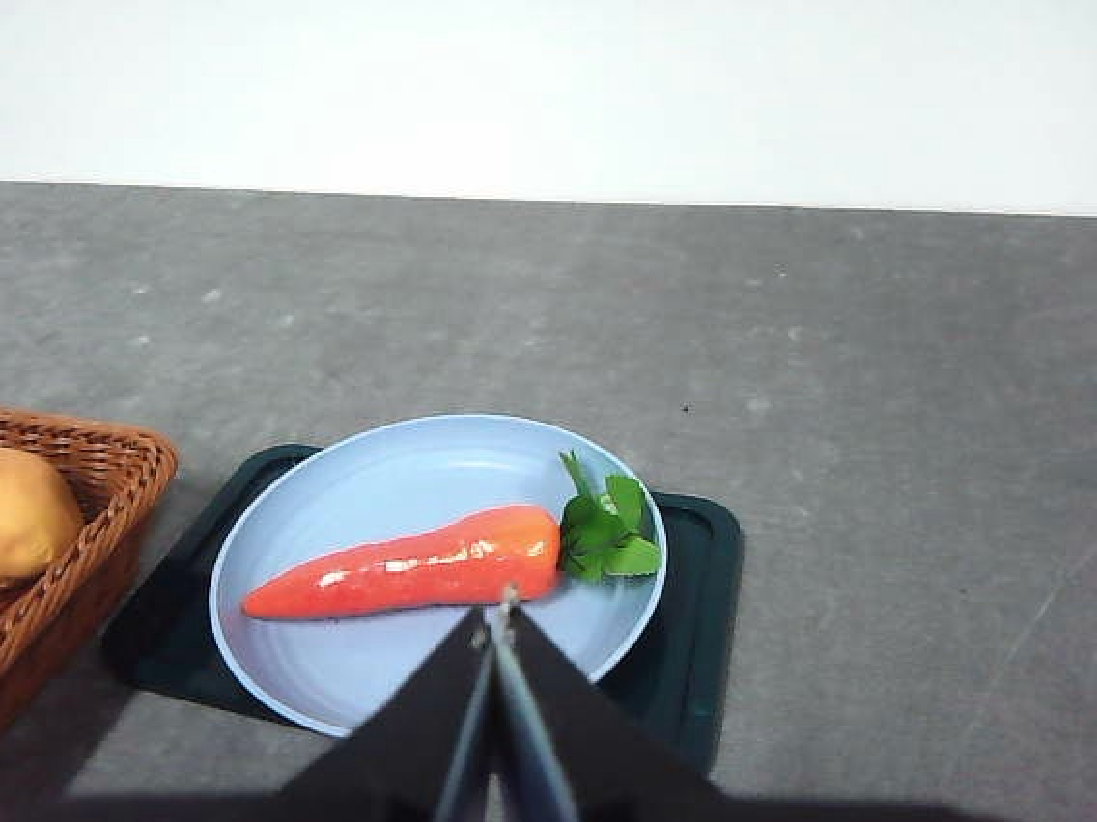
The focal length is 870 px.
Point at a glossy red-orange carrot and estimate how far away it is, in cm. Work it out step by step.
Position in the image: (464, 560)
Edge pixels: (270, 579), (558, 547)
Apparent size = sqrt((558 - 270)**2 + (579 - 547)**2) = 290 px
Real size ~ 12.5 cm
Distance from the camera = focal length * real size / apparent size = 870 * 12.5 / 290 = 37.5 cm
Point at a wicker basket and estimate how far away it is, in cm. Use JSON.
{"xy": [0, 651], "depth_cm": 31.8}
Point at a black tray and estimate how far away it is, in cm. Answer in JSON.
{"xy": [159, 647], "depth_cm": 38.8}
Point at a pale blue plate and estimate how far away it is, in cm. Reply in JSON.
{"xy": [408, 477], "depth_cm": 44.8}
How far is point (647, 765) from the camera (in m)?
0.084
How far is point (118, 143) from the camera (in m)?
0.849
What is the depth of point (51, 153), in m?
0.881
